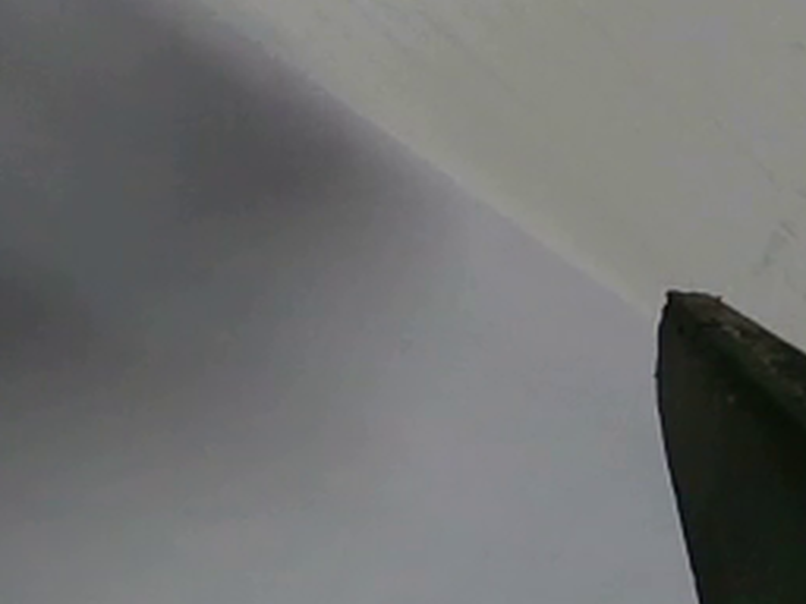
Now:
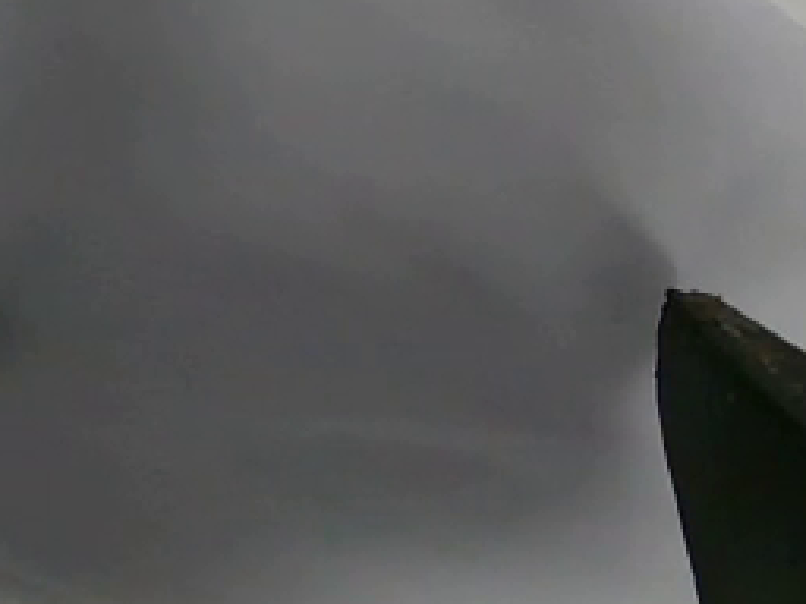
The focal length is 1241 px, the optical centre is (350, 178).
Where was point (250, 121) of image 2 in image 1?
[61, 297]
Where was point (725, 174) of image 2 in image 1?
[385, 309]
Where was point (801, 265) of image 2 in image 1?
[436, 365]
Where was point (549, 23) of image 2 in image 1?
[269, 218]
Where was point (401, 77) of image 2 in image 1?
[169, 260]
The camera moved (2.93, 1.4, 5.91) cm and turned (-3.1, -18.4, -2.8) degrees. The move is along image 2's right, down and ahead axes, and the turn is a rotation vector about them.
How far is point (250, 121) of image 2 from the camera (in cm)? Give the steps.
Match in image 1: (61, 297)
Lens distortion: small
Corrected for the turn = (61, 297) rotated by (3.1, 18.4, 2.8) degrees = (461, 223)
Parallax in x = 461 - 250 = 211 px
Pixels from centre = 461 - 350 = 111 px
Depth = (focal length * move right - pixels from centre * move ahead) / parallax = (1241 * 2.93 - 111 * 5.91) / 211 = (3636.13 - 656.01) / 211 = 2980.12 / 211 = 14.1 cm
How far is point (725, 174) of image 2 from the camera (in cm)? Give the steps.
Match in image 1: (385, 309)
Lens distortion: small
Corrected for the turn = (385, 309) rotated by (3.1, 18.4, 2.8) degrees = (796, 259)
Parallax in y = 259 - 174 = 85 px
Pixels from centre = 259 - 178 = 81 px
Depth = (focal length * move down - pixels from centre * move ahead) / parallax = (1241 * 1.4 - 81 * 5.91) / 85 = (1737.4 - 478.71) / 85 = 1258.69 / 85 = 14.8 cm
